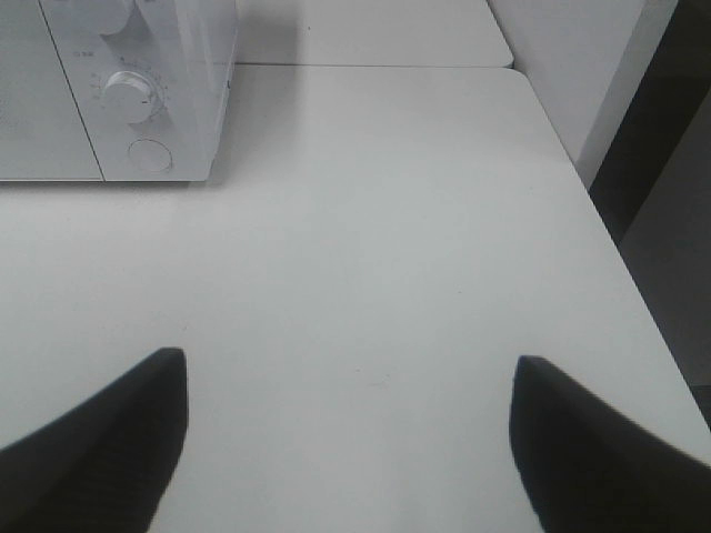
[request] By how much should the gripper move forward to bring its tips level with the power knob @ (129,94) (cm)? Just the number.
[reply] 33.4
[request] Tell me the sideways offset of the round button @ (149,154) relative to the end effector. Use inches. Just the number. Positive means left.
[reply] 6.6
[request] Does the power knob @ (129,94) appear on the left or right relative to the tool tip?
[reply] left
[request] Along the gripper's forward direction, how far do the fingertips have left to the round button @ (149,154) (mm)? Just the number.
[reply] 375
